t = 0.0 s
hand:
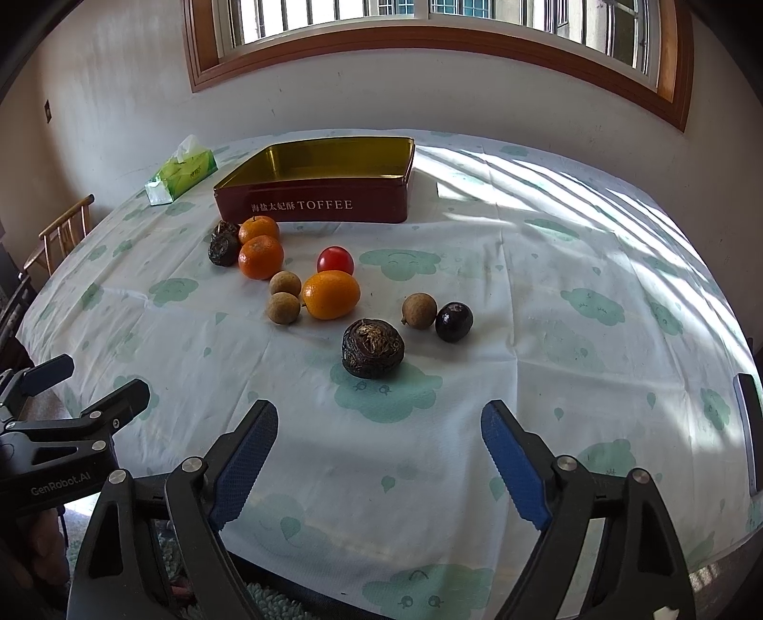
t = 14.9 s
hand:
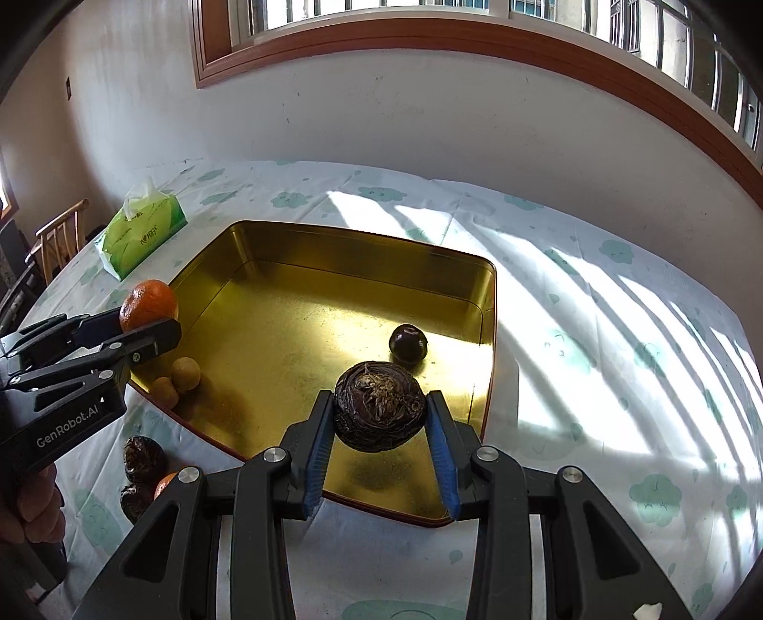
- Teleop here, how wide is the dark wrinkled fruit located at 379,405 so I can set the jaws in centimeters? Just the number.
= 3.6
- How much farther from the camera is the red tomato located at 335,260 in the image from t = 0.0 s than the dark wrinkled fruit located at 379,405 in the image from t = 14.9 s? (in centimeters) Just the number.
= 11.7
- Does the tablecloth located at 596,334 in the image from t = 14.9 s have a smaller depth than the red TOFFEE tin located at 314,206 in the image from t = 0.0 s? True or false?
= True.
